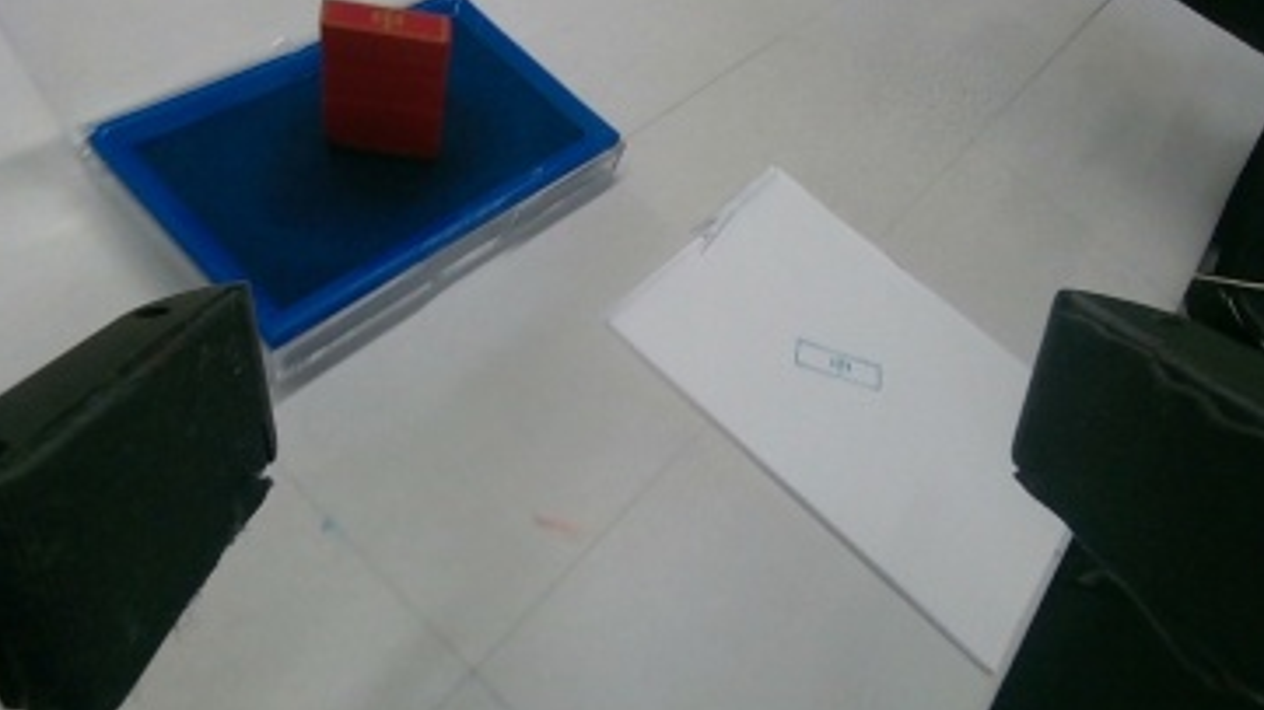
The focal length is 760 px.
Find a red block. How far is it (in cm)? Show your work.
Pixel: (386, 78)
Edges: (320, 76), (446, 76)
Span in pixels = 446 − 320 = 126 px
True span ≈ 3.3 cm
Distance = focal length × true span ÷ span in pixels = 760 × 3.3 ÷ 126 = 19.9 cm
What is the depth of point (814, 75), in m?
0.33
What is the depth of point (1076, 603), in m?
0.23
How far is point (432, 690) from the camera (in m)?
0.17
